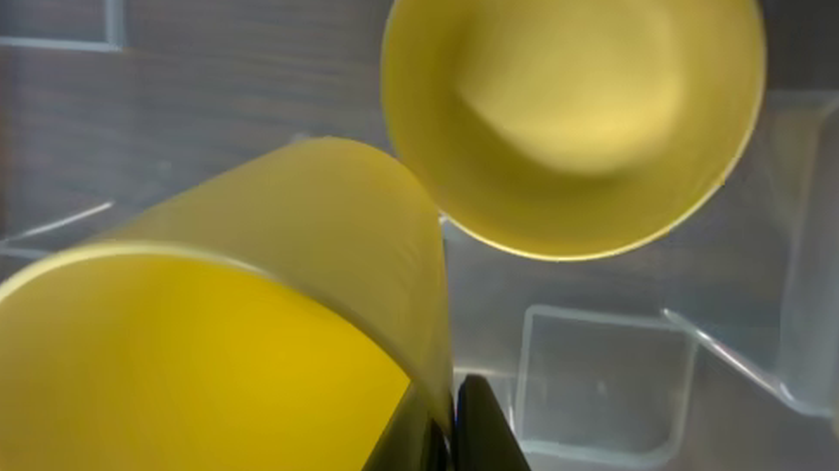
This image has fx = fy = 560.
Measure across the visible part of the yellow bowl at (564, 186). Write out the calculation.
Real size ≈ 12.0 cm
Edge pixels: (383, 83), (762, 83)
Size in pixels = 762 − 383 = 379 px
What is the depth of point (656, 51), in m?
0.213
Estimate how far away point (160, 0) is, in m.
0.259
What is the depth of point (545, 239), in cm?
19.2
